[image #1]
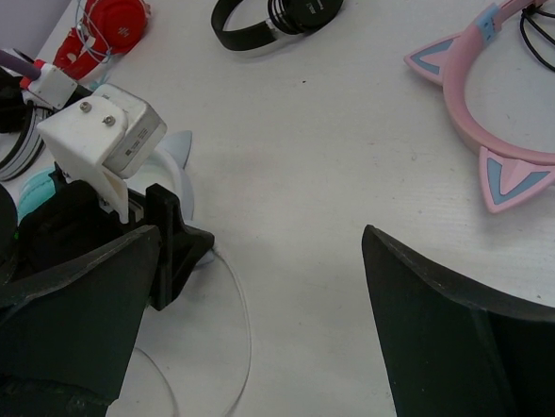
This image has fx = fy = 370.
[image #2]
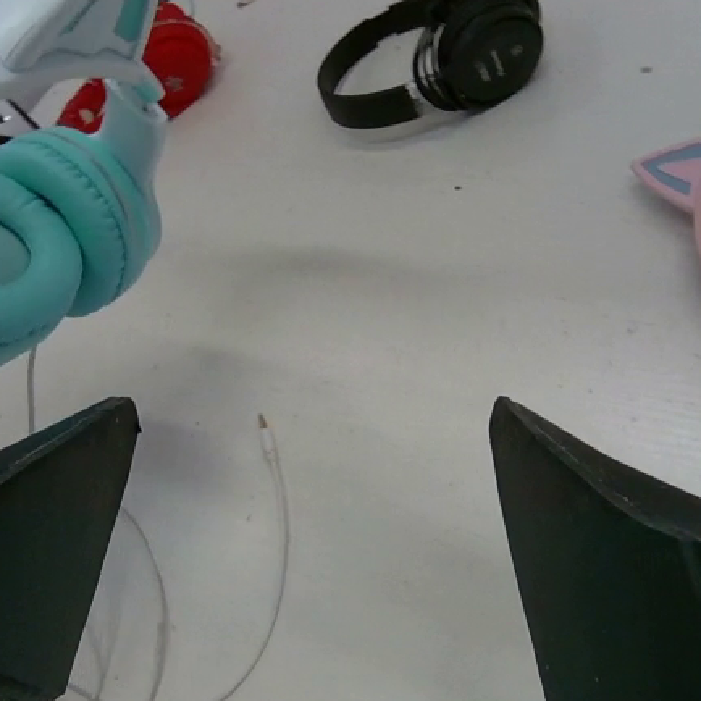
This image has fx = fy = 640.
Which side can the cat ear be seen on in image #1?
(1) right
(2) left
1
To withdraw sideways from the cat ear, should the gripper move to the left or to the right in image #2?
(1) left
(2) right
1
